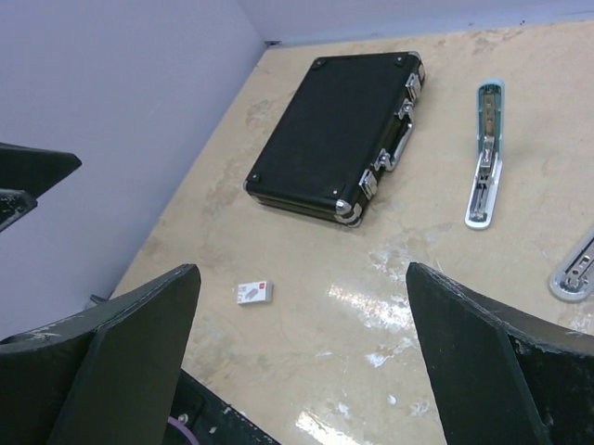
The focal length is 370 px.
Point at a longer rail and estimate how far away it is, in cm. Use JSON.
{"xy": [575, 269], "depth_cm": 38.0}
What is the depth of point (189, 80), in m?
0.796
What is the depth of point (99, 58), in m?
0.651
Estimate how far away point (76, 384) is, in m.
0.071
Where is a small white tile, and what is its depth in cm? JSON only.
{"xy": [254, 293], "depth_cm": 54.8}
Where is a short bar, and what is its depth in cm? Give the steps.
Position in the image: (484, 153)
Endpoints: (479, 229), (494, 81)
Size in pixels = sqrt((494 - 479)^2 + (229 - 81)^2) = 149 px
Real size: about 17.1 cm
Distance from the camera = focal length * real size / size in pixels = 370 * 17.1 / 149 = 42.5 cm
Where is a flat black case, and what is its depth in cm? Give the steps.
Position in the image: (339, 130)
Endpoints: (297, 213), (390, 52)
Size in pixels = sqrt((390 - 297)^2 + (213 - 52)^2) = 186 px
Real size: about 30.1 cm
Distance from the camera = focal length * real size / size in pixels = 370 * 30.1 / 186 = 59.9 cm
